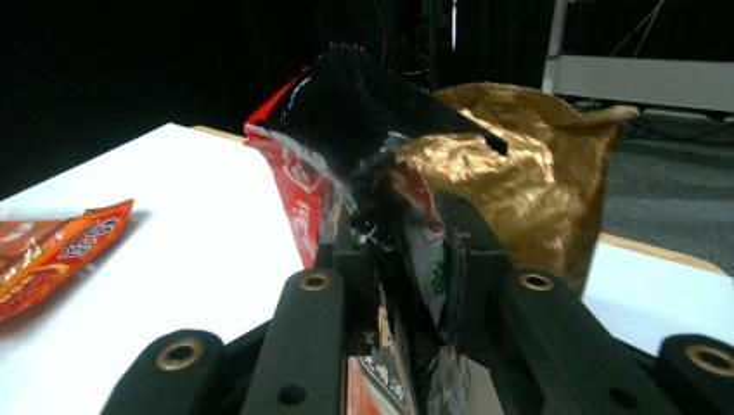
Input: How far is the point at 253,197 from me, looking through this camera?
Output: 17.9 inches
Input: Compute the norm of the vector from the point at 68,277 to the point at 447,28.
Output: 63.7 inches
Input: How far from the camera would you say the point at 367,203 is?
Output: 3.1 inches
Input: How far back from the lens is the point at 520,130?
Output: 5.8 inches
